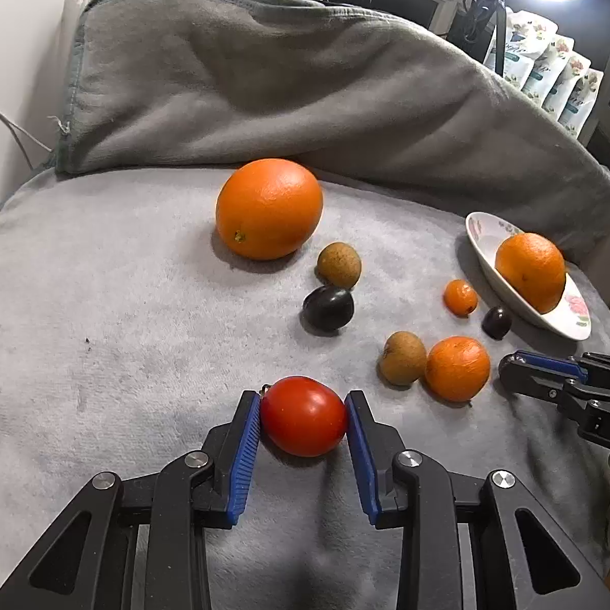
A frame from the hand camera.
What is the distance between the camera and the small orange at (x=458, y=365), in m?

Estimated at 0.148m.

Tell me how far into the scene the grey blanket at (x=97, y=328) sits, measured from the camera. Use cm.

13.3cm or so.

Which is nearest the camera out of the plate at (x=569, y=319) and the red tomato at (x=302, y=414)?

Looks like the red tomato.

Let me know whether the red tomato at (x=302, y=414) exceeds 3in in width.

no

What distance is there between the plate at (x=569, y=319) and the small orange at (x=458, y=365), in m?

Just about 0.222m.

